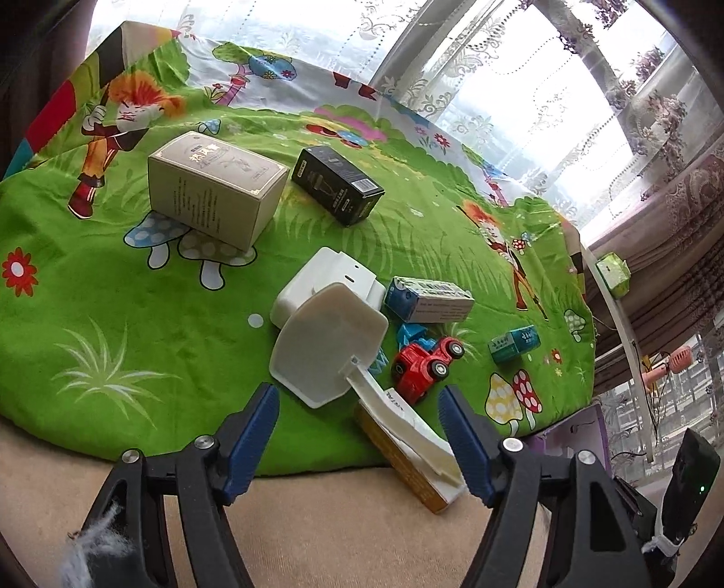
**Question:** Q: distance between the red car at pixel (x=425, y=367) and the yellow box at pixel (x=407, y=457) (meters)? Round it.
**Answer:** About 0.06 m

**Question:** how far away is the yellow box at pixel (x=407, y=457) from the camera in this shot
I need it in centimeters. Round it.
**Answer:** About 13 cm

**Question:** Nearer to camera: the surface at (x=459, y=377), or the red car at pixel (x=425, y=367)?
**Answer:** The red car at pixel (x=425, y=367)

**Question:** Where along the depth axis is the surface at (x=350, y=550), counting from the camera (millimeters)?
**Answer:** About 90 mm

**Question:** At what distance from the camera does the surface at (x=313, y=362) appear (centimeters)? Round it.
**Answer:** About 15 cm

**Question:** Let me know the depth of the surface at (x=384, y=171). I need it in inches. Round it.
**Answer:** About 15 in

